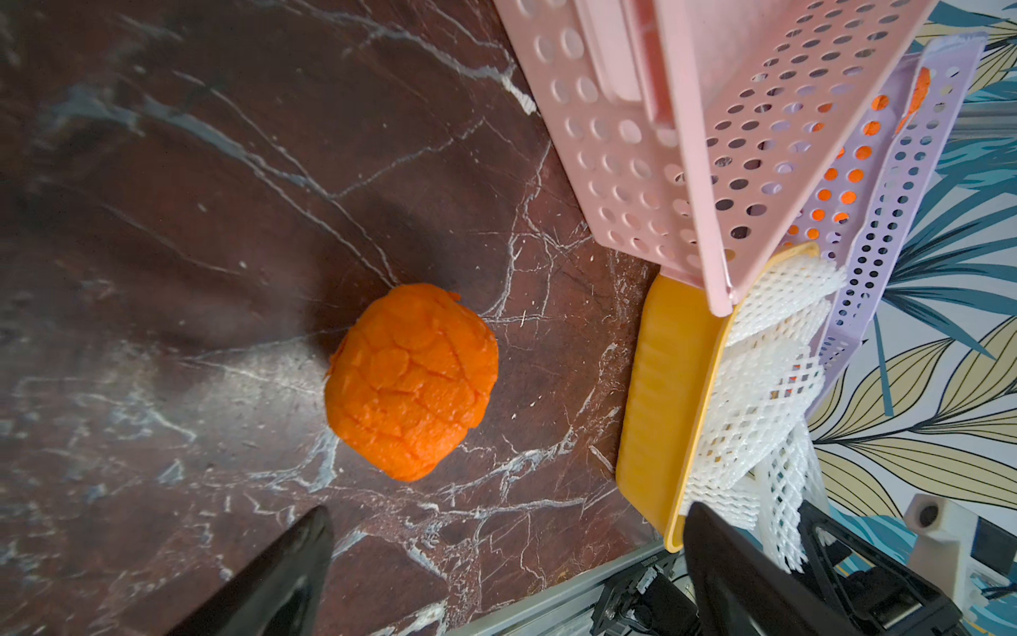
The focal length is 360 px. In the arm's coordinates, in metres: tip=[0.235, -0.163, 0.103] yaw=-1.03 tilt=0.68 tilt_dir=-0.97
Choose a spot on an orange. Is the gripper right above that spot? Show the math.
Orange: at (415, 361)
Going straight down, the gripper lands at: (447, 447)
Gap right in the image ~ -0.004 m
Gap up in the image ~ 0.029 m
Image right, in the arm's axes = (cos(yaw), sin(yaw)) = (cos(-1.03), sin(-1.03)) = (0.515, -0.857)
Image up, in the arm's axes = (-sin(yaw), cos(yaw)) = (0.857, 0.515)
Move = gap right * image right + gap up * image up = -0.004 * (0.515, -0.857) + 0.029 * (0.857, 0.515) = (0.023, 0.018) m
New position = tip + move = (0.235, -0.163) + (0.023, 0.018) = (0.258, -0.145) m
Length of the move = sqrt(0.023**2 + 0.018**2) = 0.029 m
Lined up (within 0.02 m)? 0.029 >= 0.02, so no
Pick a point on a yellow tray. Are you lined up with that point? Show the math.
Yellow tray: at (683, 336)
Going straight down, the gripper lands at: (447, 447)
Gap right in the image ~ 0.177 m
Gap up in the image ~ -0.022 m, ignoring height (the point only appears above the landing spot because of the viewpoint)
Image right, in the arm's axes = (cos(yaw), sin(yaw)) = (cos(-1.03), sin(-1.03)) = (0.515, -0.857)
Image up, in the arm's axes = (-sin(yaw), cos(yaw)) = (0.857, 0.515)
Move = gap right * image right + gap up * image up = 0.177 * (0.515, -0.857) + (-0.022) * (0.857, 0.515) = (0.072, -0.163) m
New position = tip + move = (0.235, -0.163) + (0.072, -0.163) = (0.307, -0.326) m
Length of the move = sqrt(0.072**2 + (-0.163)**2) = 0.178 m
Lined up (within 0.02 m)? 0.178 >= 0.02, so no
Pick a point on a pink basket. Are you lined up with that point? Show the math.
Pink basket: at (747, 80)
Going straight down, the gripper lands at: (447, 447)
Gap right in the image ~ 0.247 m
Gap up in the image ~ 0.119 m
Image right, in the arm's axes = (cos(yaw), sin(yaw)) = (cos(-1.03), sin(-1.03)) = (0.515, -0.857)
Image up, in the arm's axes = (-sin(yaw), cos(yaw)) = (0.857, 0.515)
Move = gap right * image right + gap up * image up = 0.247 * (0.515, -0.857) + 0.119 * (0.857, 0.515) = (0.229, -0.150) m
New position = tip + move = (0.235, -0.163) + (0.229, -0.150) = (0.464, -0.313) m
Length of the move = sqrt(0.229**2 + (-0.150)**2) = 0.274 m
Lined up (within 0.02 m)? 0.274 >= 0.02, so no
